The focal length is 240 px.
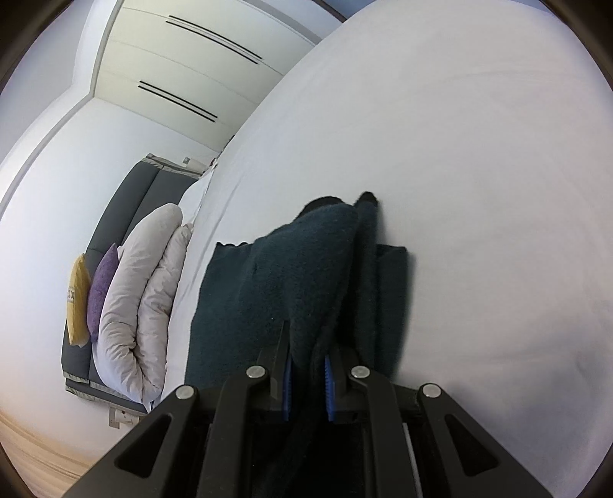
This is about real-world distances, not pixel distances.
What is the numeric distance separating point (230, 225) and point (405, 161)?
1.471ft

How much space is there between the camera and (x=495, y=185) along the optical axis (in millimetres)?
105

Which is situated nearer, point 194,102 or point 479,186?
point 479,186

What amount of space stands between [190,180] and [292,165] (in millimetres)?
2026

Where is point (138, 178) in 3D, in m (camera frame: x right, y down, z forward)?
(-1.562, -0.801, 1.639)

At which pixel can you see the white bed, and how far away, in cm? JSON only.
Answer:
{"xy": [460, 153], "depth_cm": 13.1}

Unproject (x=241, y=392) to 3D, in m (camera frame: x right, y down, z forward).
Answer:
(-0.021, 0.041, 0.066)

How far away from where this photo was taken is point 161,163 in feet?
6.04

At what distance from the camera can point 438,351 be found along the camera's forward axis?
0.11 m

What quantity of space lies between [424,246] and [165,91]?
2.98 meters

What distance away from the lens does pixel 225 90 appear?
1.86m

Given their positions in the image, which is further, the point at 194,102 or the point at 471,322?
the point at 194,102

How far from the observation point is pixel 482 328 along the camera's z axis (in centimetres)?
9.5

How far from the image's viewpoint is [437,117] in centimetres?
15.4

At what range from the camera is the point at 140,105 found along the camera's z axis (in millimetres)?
1763

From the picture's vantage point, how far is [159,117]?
77.87 inches

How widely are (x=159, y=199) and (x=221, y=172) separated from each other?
109.3cm

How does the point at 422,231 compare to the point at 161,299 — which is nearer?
the point at 422,231
